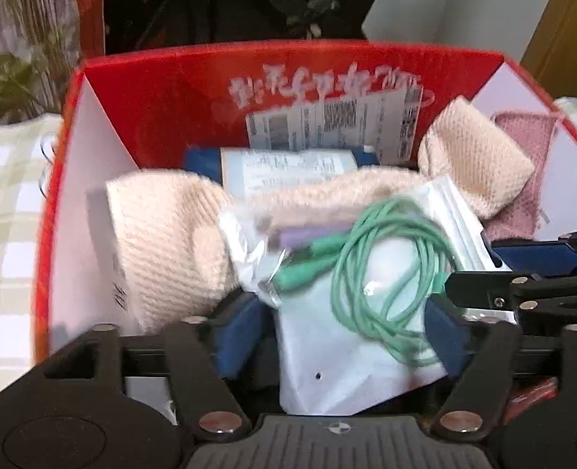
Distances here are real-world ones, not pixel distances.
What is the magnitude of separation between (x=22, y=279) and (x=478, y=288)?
0.989 ft

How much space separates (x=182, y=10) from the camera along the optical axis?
0.84 meters

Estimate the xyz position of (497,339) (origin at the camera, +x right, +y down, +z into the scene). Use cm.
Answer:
(4.8, 2.6, 8.5)

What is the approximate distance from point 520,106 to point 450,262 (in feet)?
0.49

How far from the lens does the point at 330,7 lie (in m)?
0.66

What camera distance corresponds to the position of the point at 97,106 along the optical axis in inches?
8.42

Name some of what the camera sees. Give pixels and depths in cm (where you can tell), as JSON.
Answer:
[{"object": "coiled green cable", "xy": [348, 272]}, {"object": "clear plastic bag", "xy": [315, 343]}, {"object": "red cardboard box", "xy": [173, 81], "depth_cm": 22.7}, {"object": "paper label", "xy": [288, 168], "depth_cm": 26.2}, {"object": "beige knitted cloth", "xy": [157, 239], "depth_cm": 17.4}]

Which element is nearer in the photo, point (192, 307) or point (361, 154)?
point (192, 307)

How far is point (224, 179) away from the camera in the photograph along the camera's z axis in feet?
0.82

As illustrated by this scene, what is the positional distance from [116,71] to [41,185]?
0.16m

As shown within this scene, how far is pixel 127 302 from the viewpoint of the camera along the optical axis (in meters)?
0.19

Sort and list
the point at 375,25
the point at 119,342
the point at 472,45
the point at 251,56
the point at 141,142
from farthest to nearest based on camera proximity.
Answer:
the point at 375,25, the point at 472,45, the point at 141,142, the point at 251,56, the point at 119,342

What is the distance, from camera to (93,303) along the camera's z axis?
0.509 ft

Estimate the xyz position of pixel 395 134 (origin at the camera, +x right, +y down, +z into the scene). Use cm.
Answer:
(8.3, -7.8, 30.5)

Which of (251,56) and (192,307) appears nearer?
(192,307)

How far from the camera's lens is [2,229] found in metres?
0.28

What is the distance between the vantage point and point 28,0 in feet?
1.63

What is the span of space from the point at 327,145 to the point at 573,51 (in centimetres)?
55.4
